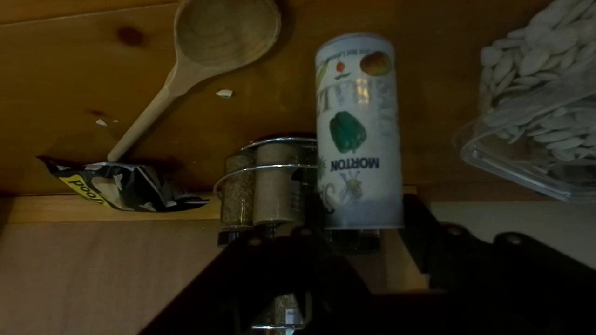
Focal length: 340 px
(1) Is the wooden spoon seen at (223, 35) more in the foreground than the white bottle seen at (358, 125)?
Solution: no
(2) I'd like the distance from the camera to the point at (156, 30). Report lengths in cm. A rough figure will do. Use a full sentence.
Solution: Relative to the camera, the point at (156, 30) sits at a depth of 21 centimeters.
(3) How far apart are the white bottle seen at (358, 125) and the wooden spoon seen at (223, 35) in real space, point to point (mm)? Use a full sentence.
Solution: The wooden spoon seen at (223, 35) lies at a distance from the white bottle seen at (358, 125) of about 109 millimeters.
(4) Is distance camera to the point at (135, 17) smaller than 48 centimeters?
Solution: yes
